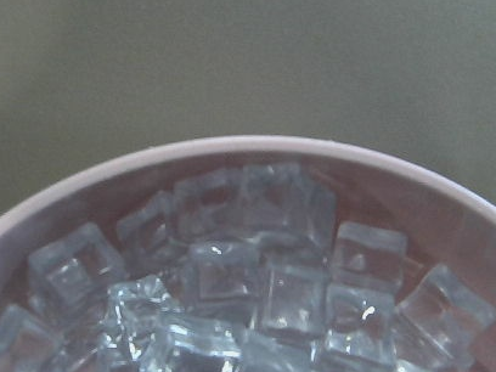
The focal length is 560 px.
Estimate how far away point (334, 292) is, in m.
0.18
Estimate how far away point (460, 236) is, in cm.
15.6
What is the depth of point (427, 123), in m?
0.23
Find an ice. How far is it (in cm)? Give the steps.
Pixel: (367, 254)
Edges: (333, 249), (401, 264)
Size in pixels = √((401 - 333)² + (264 - 249)²) = 70 px
True size ≈ 2.3 cm
Distance from the camera = focal length · true size / size in pixels = 560 · 2.3 / 70 = 18.4 cm
